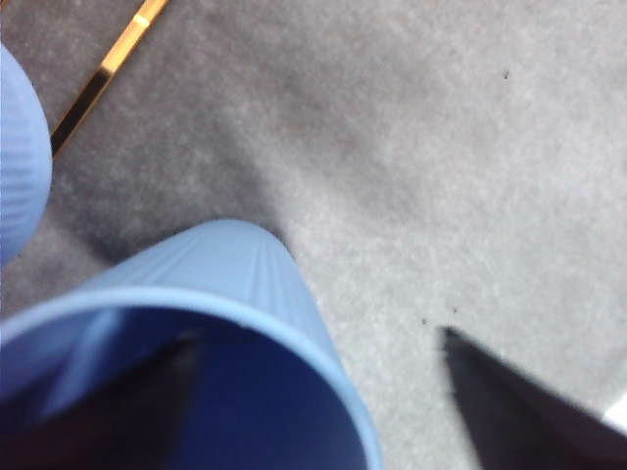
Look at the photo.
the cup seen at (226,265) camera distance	9 cm
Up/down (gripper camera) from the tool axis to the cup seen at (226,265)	up
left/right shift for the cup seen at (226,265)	2 cm to the left
